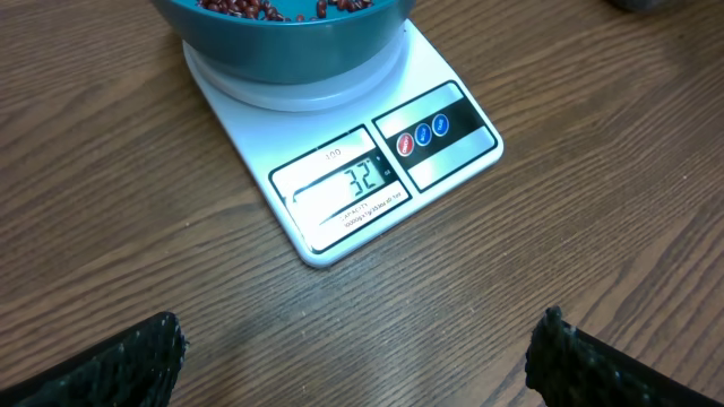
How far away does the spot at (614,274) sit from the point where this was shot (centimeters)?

23.3 cm

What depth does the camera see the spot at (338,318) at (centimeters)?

20.7 cm

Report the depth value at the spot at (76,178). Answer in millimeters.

220 mm

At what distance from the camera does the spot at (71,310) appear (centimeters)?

19.4 cm

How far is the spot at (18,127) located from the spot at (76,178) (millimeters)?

54 mm

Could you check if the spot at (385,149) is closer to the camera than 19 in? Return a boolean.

true

